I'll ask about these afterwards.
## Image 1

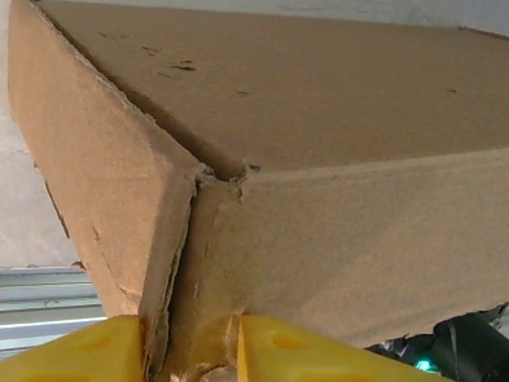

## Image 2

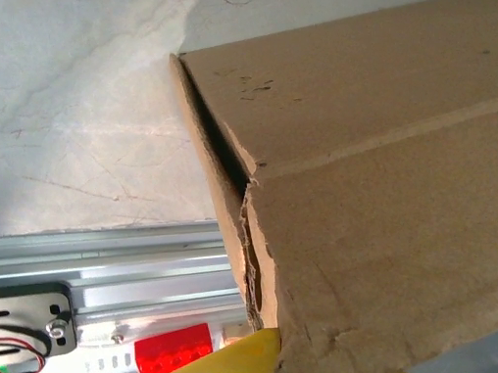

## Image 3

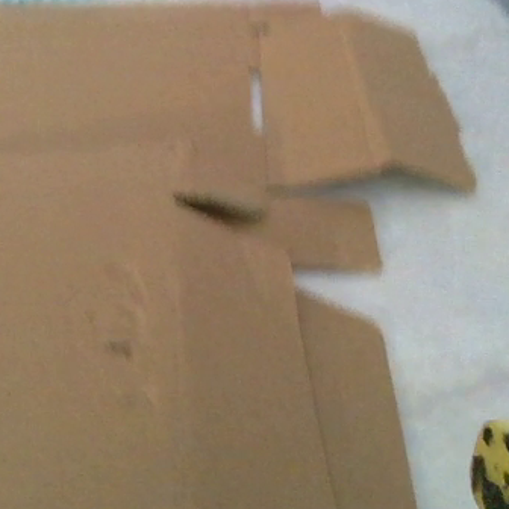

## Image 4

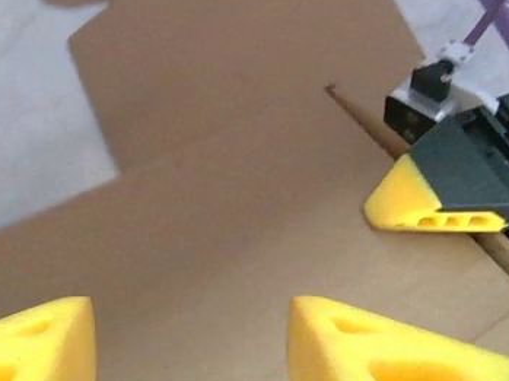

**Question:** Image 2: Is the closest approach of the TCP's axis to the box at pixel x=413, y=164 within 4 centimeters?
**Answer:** No.

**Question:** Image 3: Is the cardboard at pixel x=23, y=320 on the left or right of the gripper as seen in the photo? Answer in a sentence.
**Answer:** To bring the tool in line with the cardboard at pixel x=23, y=320, nudge it left.

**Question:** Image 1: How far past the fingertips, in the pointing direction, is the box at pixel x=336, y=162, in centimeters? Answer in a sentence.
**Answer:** Counting only the direction the gripper points, the box at pixel x=336, y=162 is ahead of the jaw tips by 1.1 centimeters.

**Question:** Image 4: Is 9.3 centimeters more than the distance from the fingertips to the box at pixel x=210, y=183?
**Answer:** No.

